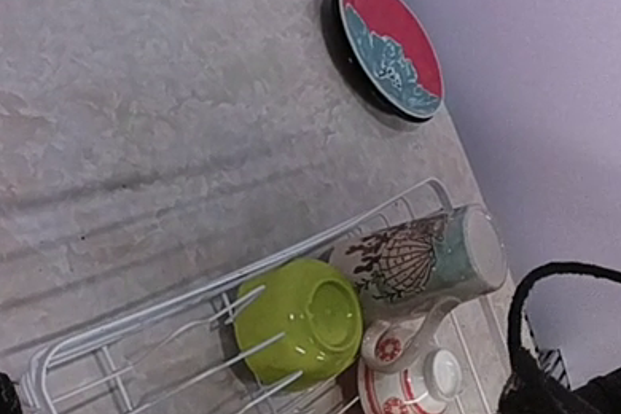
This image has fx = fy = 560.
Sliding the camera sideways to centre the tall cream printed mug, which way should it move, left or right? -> Right
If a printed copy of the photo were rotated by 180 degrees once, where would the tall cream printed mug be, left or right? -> Left
